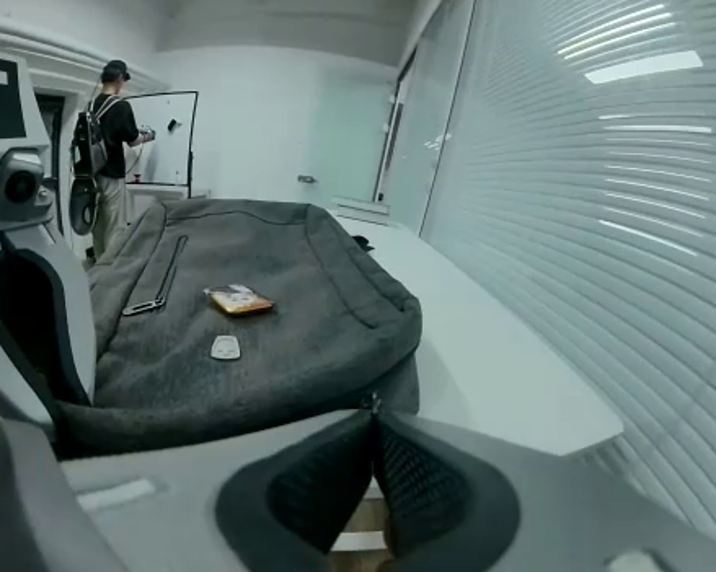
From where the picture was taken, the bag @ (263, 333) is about 18.2 centimetres away.
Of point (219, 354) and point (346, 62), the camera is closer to point (219, 354).
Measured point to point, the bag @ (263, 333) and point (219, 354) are 3.8 centimetres apart.
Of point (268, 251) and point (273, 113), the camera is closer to point (268, 251).
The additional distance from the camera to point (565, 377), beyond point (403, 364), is 9.1 centimetres.
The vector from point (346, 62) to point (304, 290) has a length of 334.0 centimetres.
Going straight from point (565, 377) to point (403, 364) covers 25.4 centimetres.
